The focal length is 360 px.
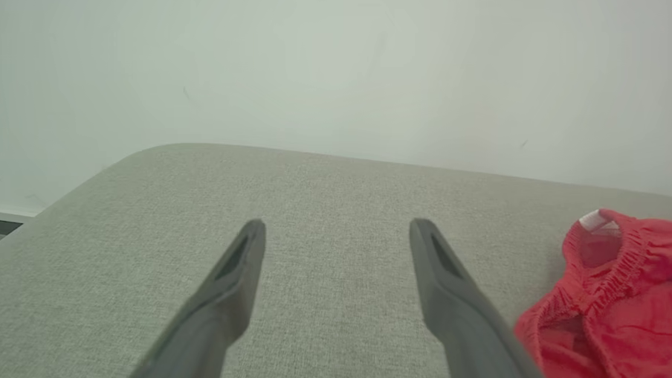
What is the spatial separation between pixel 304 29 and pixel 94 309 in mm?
493

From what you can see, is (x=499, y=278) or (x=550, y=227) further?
(x=550, y=227)

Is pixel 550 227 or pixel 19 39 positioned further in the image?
pixel 19 39

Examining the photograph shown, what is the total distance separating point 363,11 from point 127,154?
49.5 cm

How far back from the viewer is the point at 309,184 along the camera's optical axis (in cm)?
38.9

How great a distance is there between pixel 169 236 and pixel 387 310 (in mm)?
188

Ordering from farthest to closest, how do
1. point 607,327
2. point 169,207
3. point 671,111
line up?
point 671,111
point 169,207
point 607,327

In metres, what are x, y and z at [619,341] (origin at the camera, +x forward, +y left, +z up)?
(0.212, -0.178, -0.095)

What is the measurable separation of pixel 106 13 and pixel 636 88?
2.821ft

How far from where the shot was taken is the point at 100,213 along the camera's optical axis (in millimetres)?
326

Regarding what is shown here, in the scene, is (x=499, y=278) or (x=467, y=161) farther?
(x=467, y=161)

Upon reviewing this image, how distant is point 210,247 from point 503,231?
25.9 centimetres

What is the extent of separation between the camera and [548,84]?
1.908 feet

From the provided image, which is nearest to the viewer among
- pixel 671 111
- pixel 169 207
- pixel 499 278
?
pixel 499 278

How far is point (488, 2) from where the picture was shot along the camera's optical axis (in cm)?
54.5

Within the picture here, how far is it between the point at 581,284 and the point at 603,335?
34 millimetres

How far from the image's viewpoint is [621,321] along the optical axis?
0.22 m

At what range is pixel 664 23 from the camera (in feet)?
1.75

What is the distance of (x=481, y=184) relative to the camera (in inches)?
16.76

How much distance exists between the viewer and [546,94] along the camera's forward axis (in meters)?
0.59

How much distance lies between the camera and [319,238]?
30.0 centimetres

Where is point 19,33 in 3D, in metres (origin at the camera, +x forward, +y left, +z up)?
(0.612, 0.543, 0.269)

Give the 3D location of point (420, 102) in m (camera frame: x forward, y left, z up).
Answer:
(0.607, -0.140, 0.142)
